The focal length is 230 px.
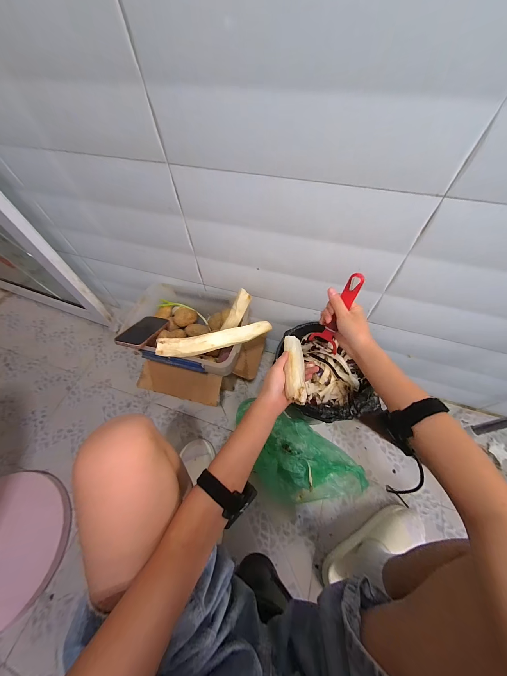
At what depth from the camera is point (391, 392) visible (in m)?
0.34

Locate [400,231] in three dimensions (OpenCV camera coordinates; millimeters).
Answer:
(358, -260, 570)

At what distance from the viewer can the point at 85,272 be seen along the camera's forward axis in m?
0.86

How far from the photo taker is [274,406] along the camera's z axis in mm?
418

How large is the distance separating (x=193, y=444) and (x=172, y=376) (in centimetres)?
22.3

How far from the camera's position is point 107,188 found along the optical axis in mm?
681

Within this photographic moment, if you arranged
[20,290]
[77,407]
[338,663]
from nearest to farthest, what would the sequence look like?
[338,663] < [77,407] < [20,290]

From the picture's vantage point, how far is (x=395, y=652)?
0.28 metres

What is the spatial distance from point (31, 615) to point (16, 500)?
0.26 m

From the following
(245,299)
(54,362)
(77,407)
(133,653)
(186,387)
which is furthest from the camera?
(54,362)

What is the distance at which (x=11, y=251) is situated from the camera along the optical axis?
0.75 meters

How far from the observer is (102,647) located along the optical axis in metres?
0.19

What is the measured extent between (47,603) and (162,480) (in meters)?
0.64

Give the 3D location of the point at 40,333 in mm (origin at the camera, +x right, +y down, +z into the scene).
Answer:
(-935, -21, 1026)

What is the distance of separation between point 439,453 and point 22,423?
1163mm

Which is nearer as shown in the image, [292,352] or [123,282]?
[292,352]

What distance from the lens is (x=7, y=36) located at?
0.47m

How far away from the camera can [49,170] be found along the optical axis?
1.994ft

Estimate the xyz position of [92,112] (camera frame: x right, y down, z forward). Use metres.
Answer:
(-0.429, -0.599, 0.623)

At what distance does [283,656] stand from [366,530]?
38.1 cm

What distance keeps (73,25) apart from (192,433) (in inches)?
41.97

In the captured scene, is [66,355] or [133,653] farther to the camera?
[66,355]

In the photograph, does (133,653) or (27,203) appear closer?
(133,653)
